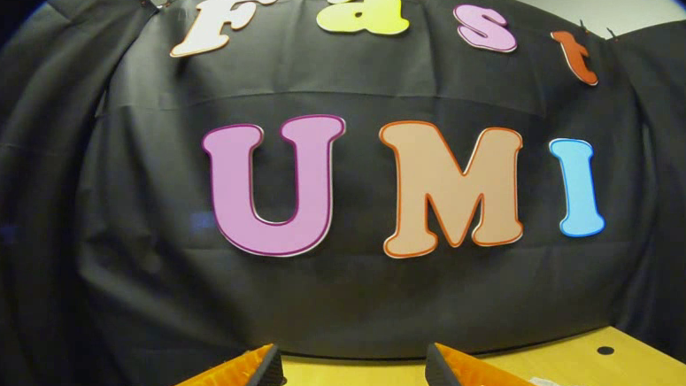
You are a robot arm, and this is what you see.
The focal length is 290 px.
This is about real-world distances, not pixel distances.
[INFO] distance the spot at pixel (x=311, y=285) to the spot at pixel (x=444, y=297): 304 mm
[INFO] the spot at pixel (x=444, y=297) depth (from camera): 570 mm
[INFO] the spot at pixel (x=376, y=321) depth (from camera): 584 mm
